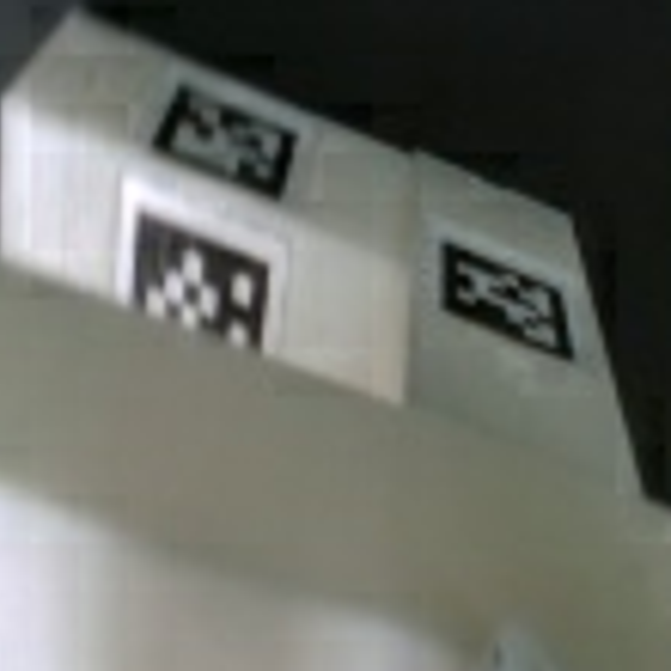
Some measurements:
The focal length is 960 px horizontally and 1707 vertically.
What's the depth to the surface at (338, 192)?
Around 16.1 centimetres.
Compare the depth of the surface at (637, 137) and the surface at (338, 606). Which is farther?
The surface at (637, 137).
Is the surface at (533, 210) less than 7 centimetres away from where the picture was taken? Yes or no?
No.
How far is the surface at (344, 430) from me, looking through this camera?
Around 10.6 centimetres.
Who's closer to the camera, the surface at (564, 155) or the surface at (125, 460)?
The surface at (125, 460).
Kindly provide the distance between the surface at (125, 460) and the surface at (344, 430).
Around 2.4 centimetres.
